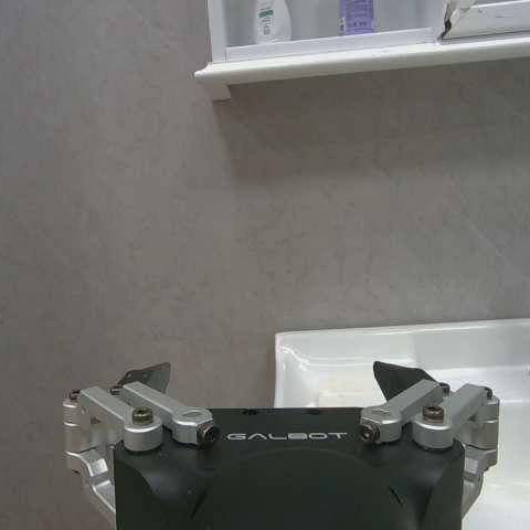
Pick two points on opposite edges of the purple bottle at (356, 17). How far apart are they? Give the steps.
Actual size ≈ 4.1 cm
Edge pixels: (340, 17), (373, 17)
Size in the image = 373 - 340 = 33 px
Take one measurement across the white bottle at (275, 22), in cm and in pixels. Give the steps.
Actual size ≈ 4.6 cm
Edge pixels: (254, 22), (290, 22)
Size in the image = 290 - 254 = 36 px
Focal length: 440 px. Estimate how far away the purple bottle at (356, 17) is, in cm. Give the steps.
Depth = focal length * actual size / size in the image = 440 * 4.1 / 33 = 54.7 cm
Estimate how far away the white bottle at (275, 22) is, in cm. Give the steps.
Depth = focal length * actual size / size in the image = 440 * 4.6 / 36 = 56.2 cm
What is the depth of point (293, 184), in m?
0.659
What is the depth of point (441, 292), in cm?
68.0
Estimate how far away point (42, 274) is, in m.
0.713
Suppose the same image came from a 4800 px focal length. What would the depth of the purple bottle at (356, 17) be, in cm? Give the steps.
Depth = focal length * actual size / size in the image = 4800 * 4.1 / 33 = 596.4 cm
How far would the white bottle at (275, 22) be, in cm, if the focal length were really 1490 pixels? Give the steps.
Depth = focal length * actual size / size in the image = 1490 * 4.6 / 36 = 190.4 cm
